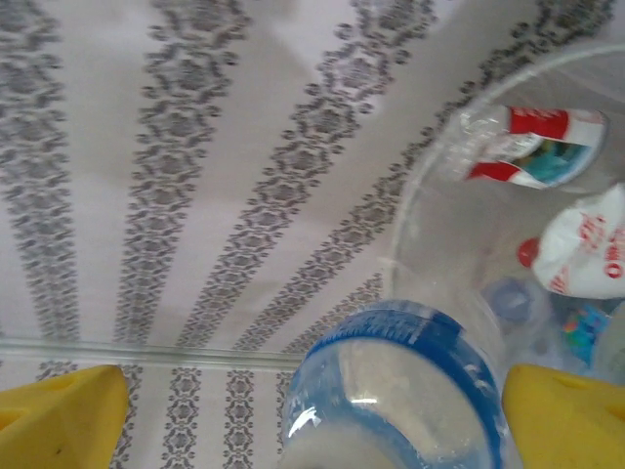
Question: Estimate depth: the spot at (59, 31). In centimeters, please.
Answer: The depth is 30 centimeters.

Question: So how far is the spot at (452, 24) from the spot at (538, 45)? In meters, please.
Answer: The distance is about 0.08 meters.

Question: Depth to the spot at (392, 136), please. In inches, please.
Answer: It's about 16 inches away.

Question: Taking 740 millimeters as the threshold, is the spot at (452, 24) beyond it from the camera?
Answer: No.

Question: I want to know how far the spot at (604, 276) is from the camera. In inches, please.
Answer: The depth is 9 inches.

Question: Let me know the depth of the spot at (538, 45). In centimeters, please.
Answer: Approximately 33 centimeters.

